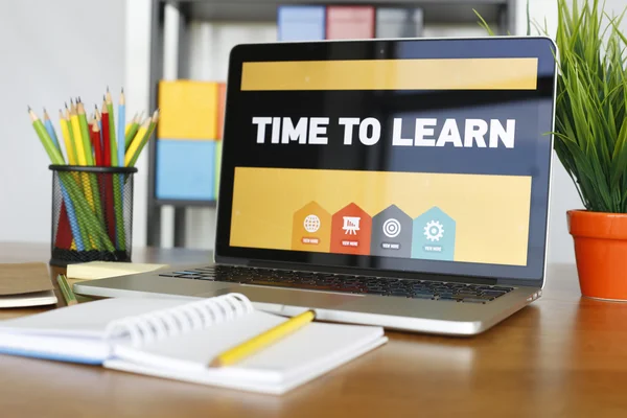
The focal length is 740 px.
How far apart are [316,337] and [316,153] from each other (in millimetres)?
481

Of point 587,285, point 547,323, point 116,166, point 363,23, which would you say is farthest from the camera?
point 363,23

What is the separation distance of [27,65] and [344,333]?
2339 millimetres

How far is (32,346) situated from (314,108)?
0.57m

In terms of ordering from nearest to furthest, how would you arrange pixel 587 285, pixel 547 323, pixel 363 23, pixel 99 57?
pixel 547 323 → pixel 587 285 → pixel 363 23 → pixel 99 57

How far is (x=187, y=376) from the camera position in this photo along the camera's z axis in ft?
1.49

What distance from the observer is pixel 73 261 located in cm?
105

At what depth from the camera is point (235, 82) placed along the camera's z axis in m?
1.04

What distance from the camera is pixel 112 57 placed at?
100 inches

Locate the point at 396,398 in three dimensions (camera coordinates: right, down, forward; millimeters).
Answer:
(50, 113, 440)

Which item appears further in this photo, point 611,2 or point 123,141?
point 611,2

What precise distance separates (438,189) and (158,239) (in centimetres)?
164

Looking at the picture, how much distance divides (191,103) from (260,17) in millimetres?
414

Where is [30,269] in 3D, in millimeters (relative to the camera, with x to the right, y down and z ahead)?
(-335, 71, 874)

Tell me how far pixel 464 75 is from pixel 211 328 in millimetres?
532

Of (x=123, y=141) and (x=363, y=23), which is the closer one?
(x=123, y=141)

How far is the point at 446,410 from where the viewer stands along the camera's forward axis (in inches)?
16.6

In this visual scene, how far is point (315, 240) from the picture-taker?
95 centimetres

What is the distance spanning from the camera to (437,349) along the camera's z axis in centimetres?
57

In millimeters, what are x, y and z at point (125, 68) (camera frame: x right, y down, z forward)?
(-580, -434, 2281)

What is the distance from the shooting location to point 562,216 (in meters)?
2.34

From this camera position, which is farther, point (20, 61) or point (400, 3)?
point (20, 61)

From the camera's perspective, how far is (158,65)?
7.38ft
